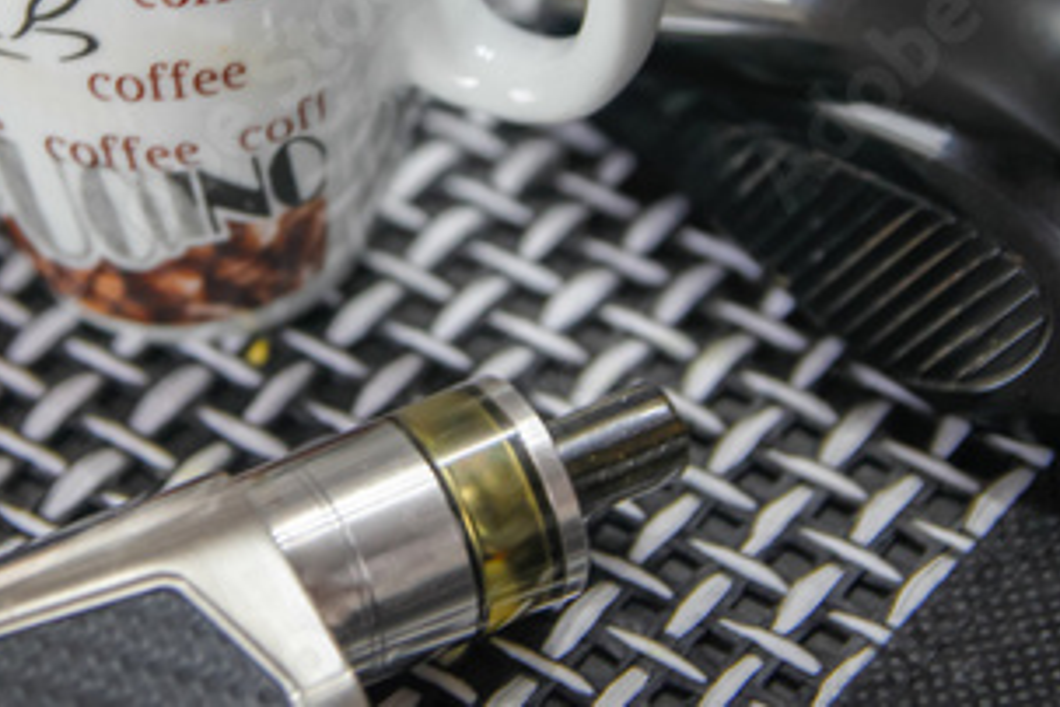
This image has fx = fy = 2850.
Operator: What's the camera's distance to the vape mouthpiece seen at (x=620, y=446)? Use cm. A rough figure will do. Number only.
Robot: 26
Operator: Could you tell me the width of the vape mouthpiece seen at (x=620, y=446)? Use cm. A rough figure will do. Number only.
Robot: 1
